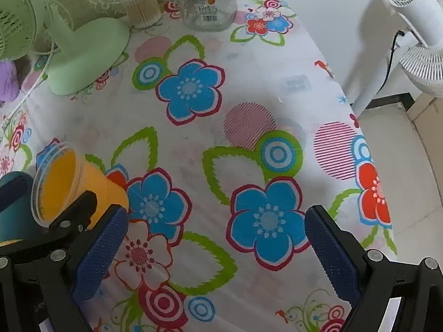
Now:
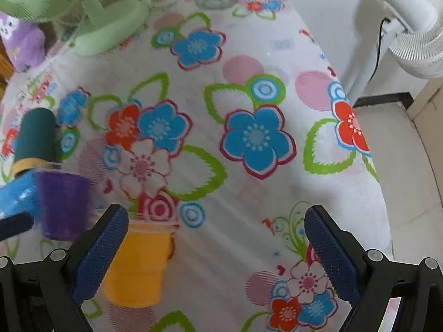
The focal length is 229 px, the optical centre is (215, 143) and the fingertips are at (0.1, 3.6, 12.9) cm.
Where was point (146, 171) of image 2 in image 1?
[144, 261]
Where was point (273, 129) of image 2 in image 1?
[288, 209]
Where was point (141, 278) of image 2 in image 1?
out of view
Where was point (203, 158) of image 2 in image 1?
[208, 248]
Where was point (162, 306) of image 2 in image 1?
out of view
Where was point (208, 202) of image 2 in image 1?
[217, 297]
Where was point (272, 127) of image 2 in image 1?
[287, 207]
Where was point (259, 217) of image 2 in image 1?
[273, 308]
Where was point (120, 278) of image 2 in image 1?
out of view
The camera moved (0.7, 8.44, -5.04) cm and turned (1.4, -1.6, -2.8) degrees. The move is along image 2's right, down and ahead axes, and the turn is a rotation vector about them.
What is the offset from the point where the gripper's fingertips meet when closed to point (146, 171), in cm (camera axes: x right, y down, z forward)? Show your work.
In image 1: (144, 261)
Lens distortion: too large to triangulate
Depth ≈ 24.3 cm
Right of the camera ≈ -7.6 cm
Down from the camera ≈ 3.1 cm
Offset = (right, down, depth) - fingertips = (-7.6, 3.1, 24.3) - (0.1, 3.6, 12.9) = (-7.7, -0.5, 11.4) cm
Between the fingers? no
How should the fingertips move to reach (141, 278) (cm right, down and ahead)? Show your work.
In image 1: out of view, so can't triangulate
Depth ≈ 15.6 cm
Right of the camera ≈ -6.0 cm
Down from the camera ≈ 11.1 cm
Offset = (right, down, depth) - fingertips = (-6.0, 11.1, 15.6) - (0.1, 3.6, 12.9) = (-6.1, 7.5, 2.7) cm
Between the fingers? no
